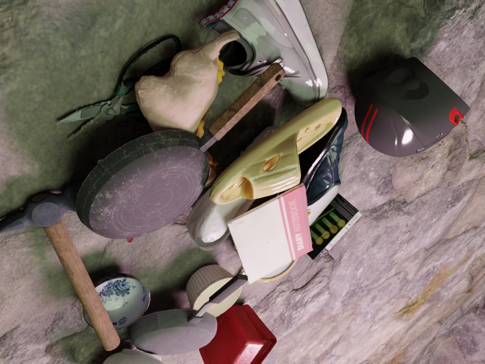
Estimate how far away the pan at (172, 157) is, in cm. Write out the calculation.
Edge pixels: (80, 188), (283, 77)
True size across the line of sight ≈ 32.0 cm
Apparent size = √((283 - 80)² + (188 - 77)²) = 231 px
Focal length ≈ 460 px
Depth = focal length · true size / apparent size = 460 · 32.0 / 231 = 63.7 cm
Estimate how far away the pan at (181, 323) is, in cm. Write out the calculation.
Edge pixels: (129, 332), (247, 280)
True size across the line of sight ≈ 24.4 cm
Apparent size = √((247 - 129)² + (332 - 280)²) = 129 px
Depth = focal length · true size / apparent size = 460 · 24.4 / 129 = 87.0 cm
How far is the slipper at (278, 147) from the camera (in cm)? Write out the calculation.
Edge pixels: (211, 201), (342, 107)
True size across the line of sight ≈ 25.0 cm
Apparent size = √((342 - 211)² + (201 - 107)²) = 161 px
Depth = focal length · true size / apparent size = 460 · 25.0 / 161 = 71.4 cm
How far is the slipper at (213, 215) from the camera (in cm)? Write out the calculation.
Edge pixels: (276, 126), (195, 243)
True size across the line of sight ≈ 24.7 cm
Apparent size = √((276 - 195)² + (243 - 126)²) = 142 px
Depth = focal length · true size / apparent size = 460 · 24.7 / 142 = 80.0 cm
